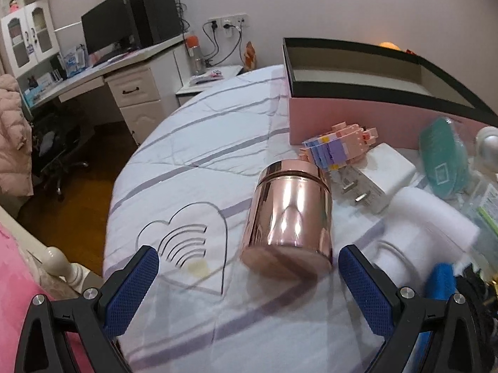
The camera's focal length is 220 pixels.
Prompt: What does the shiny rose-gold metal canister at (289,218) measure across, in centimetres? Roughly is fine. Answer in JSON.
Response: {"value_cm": 4}

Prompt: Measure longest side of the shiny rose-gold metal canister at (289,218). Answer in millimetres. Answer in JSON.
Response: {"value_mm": 66}

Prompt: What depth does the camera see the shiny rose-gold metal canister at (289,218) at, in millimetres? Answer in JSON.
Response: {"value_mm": 93}

